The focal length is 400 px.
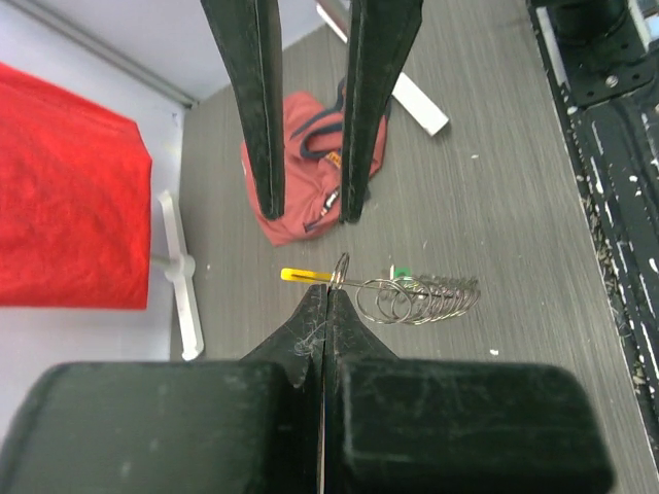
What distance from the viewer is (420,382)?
3.4 centimetres

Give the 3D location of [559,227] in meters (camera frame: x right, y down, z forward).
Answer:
(0.243, -0.022, 0.423)

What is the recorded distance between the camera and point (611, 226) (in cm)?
39.6

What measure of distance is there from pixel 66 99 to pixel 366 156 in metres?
0.630

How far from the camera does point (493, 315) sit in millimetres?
441

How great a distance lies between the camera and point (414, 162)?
1.783 feet

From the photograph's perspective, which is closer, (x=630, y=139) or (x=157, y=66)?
(x=630, y=139)

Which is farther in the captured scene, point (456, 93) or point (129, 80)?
point (129, 80)

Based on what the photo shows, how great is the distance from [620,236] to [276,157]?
0.411 meters

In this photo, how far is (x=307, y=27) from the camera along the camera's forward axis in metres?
0.741

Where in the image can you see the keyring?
[417, 301]

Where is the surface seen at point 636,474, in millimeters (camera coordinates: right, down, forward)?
(265, 196, 346)

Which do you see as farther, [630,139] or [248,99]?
[630,139]

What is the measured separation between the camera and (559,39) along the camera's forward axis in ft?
1.501

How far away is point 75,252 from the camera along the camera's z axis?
1.739 feet

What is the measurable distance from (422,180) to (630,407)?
12.77 inches

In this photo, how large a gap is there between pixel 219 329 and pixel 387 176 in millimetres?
382

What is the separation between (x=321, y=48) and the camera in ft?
2.291
